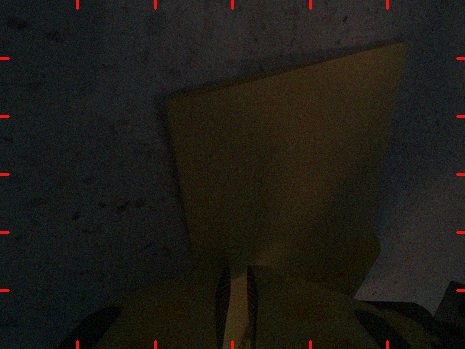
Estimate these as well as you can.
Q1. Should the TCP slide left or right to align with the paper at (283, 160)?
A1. Right

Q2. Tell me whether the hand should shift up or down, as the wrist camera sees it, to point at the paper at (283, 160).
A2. Up

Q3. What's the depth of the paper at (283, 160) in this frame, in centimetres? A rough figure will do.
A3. 9 cm

